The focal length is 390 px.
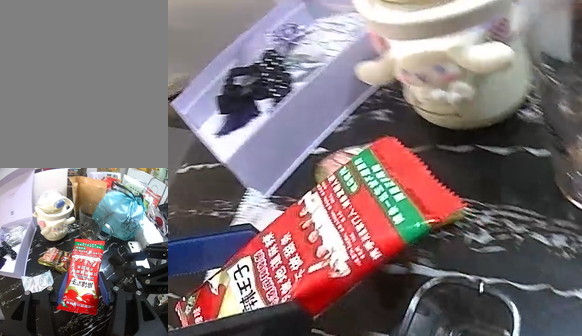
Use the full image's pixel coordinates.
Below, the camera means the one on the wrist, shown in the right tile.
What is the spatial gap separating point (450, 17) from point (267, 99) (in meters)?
0.317

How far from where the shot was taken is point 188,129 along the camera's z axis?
1148 millimetres

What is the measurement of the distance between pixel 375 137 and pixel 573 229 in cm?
18.5

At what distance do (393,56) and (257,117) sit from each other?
251mm

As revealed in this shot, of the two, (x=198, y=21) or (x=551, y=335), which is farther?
(x=198, y=21)

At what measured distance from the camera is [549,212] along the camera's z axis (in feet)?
0.781

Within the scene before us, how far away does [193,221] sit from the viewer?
39.8cm

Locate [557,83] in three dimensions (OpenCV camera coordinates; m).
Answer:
(0.075, -0.039, 0.154)

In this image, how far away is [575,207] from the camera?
232 millimetres

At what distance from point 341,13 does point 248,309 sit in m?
0.423

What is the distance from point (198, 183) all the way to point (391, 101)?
24.5 centimetres

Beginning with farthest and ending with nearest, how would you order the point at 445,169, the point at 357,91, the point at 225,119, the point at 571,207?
the point at 225,119
the point at 357,91
the point at 445,169
the point at 571,207

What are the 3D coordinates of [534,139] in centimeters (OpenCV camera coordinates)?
(11.7, -2.4, 27.9)

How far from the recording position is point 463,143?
11.91 inches

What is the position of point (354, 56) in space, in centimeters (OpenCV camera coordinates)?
(-2.2, -10.5, 35.9)

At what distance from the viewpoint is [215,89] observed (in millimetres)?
505

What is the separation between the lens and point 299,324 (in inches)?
5.89

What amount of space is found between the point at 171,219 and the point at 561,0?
0.457 metres

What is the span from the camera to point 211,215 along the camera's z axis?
1.270ft

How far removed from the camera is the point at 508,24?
0.223 m

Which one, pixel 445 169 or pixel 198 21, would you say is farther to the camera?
pixel 198 21

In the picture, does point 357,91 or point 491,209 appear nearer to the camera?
point 491,209

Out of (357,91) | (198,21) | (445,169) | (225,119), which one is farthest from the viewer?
(198,21)
